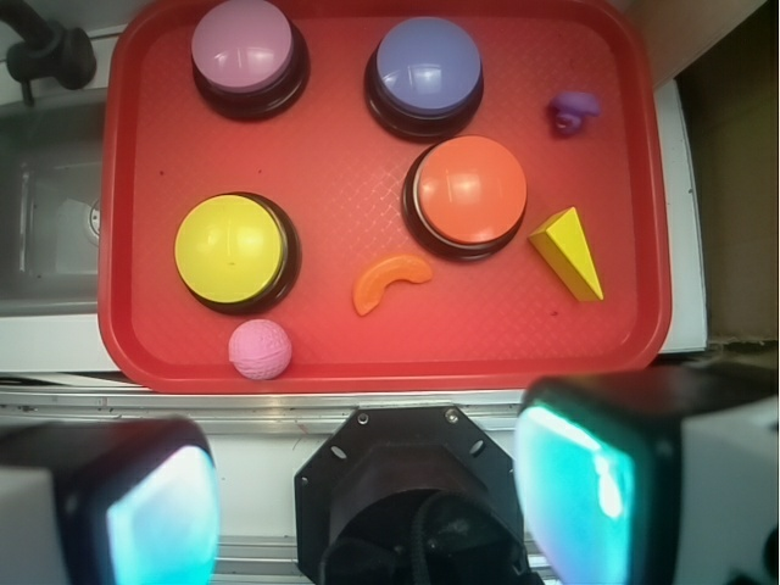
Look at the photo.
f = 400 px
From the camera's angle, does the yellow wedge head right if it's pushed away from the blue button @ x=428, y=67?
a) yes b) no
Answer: a
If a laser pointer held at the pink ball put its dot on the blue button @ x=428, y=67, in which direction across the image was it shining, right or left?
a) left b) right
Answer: b
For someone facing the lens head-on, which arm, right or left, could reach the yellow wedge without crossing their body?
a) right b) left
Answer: b
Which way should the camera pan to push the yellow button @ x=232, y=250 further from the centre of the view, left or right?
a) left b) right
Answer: b
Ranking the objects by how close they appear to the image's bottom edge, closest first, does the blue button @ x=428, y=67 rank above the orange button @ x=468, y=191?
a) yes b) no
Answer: b
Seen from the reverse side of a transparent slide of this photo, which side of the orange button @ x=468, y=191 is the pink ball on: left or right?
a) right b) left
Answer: a
